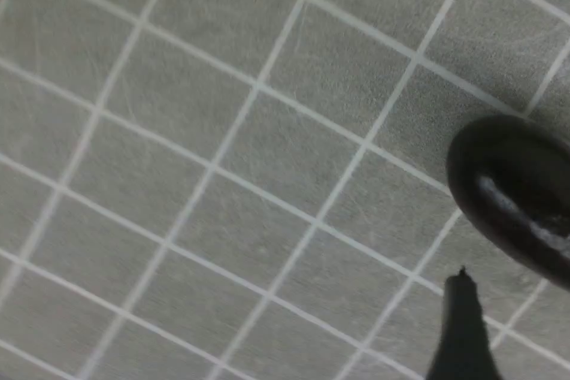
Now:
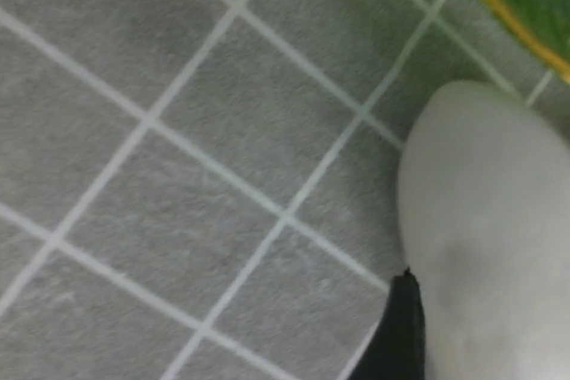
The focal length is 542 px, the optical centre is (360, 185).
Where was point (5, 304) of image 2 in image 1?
[549, 75]
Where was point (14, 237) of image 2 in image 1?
[556, 26]
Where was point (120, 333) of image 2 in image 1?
out of view
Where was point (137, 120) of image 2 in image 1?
out of view
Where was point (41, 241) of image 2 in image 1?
out of view
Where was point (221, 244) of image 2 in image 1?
out of view
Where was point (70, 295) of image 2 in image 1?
out of view
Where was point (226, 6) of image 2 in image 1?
out of view
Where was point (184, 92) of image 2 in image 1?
out of view
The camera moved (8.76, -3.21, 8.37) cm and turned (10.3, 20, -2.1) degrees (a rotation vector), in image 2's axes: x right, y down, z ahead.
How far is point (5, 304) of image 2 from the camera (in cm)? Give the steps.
Match in image 1: (549, 75)
Lens distortion: small
Corrected for the turn = (549, 75) rotated by (-10.3, -20, 2.1) degrees = (353, 181)
Parallax in x = 353 - 5 = 348 px
Pixels from centre = 353 - 360 = -7 px
Depth = (focal length * move right - pixels from centre * move ahead) / parallax = (542 * 8.76 - (-7) * 8.37) / 348 = (4747.92 - (-58.59)) / 348 = 4806.51 / 348 = 13.8 cm
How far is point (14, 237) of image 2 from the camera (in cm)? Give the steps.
Match in image 1: (556, 26)
Lens distortion: small
Corrected for the turn = (556, 26) rotated by (-10.3, -20, 2.1) degrees = (359, 138)
Parallax in x = 359 - 14 = 345 px
Pixels from centre = 359 - 360 = -1 px
Depth = (focal length * move right - pixels from centre * move ahead) / parallax = (542 * 8.76 - (-1) * 8.37) / 345 = (4747.92 - (-8.37)) / 345 = 4756.29 / 345 = 13.8 cm
